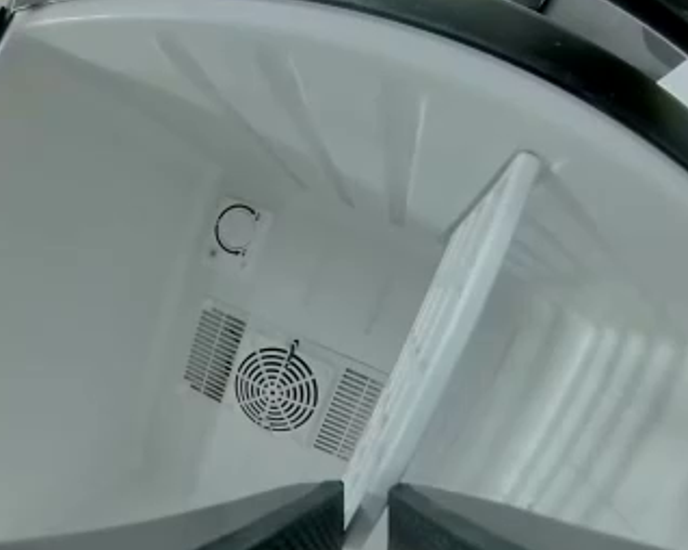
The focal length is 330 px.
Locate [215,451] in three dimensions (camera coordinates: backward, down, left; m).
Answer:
(-0.302, 0.181, 0.138)

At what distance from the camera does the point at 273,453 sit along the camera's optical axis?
292 millimetres

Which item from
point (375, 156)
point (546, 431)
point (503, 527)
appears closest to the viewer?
point (503, 527)

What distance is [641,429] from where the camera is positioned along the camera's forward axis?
5.74 inches

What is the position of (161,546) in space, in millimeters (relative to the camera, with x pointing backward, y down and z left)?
(-51, 57, 41)

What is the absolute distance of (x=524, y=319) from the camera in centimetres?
25.6

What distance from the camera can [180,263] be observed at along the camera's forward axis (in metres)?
0.299

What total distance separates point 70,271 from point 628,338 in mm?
397

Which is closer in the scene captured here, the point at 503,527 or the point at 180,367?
the point at 503,527

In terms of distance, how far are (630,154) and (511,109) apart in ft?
0.101

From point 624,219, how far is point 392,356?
0.212m

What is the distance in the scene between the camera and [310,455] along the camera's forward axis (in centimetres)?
28.7

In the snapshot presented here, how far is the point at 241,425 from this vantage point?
0.297 metres

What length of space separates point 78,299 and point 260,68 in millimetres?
213

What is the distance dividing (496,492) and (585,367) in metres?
0.146

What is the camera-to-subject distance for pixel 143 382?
298mm

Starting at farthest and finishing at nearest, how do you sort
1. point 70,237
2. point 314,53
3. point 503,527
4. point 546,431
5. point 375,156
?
point 546,431
point 70,237
point 375,156
point 314,53
point 503,527

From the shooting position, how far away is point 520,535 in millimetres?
56

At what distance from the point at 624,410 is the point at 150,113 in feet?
1.224

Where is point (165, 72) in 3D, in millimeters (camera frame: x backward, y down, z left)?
(-121, -87, 74)

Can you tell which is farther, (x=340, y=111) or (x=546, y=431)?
(x=546, y=431)

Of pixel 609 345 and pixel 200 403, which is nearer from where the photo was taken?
pixel 609 345

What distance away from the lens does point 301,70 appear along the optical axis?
0.304ft
